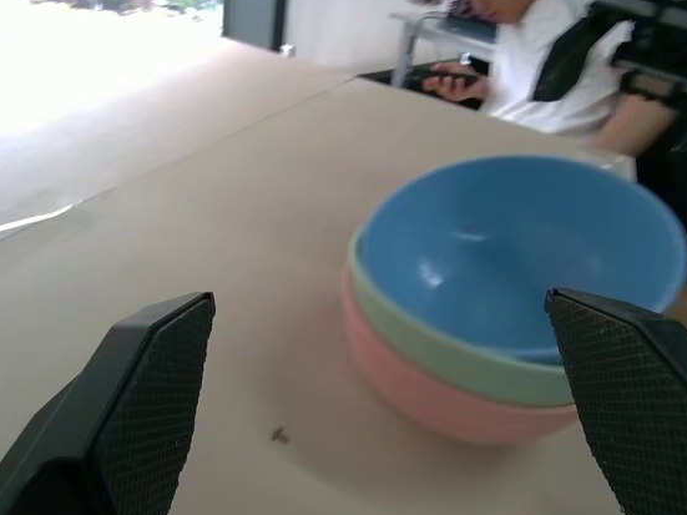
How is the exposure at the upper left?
Overexposed, washed out to white
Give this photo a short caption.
Gripper near stacked pastel bowls
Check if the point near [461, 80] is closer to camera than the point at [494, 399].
no
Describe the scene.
A stack of blue, green and pink bowls sits on a pale tabletop, with two dark textured gripper fingers in the foreground. Behind the table, a person in a white top is partly visible, along with some black equipment. Bright light comes in at the upper left.
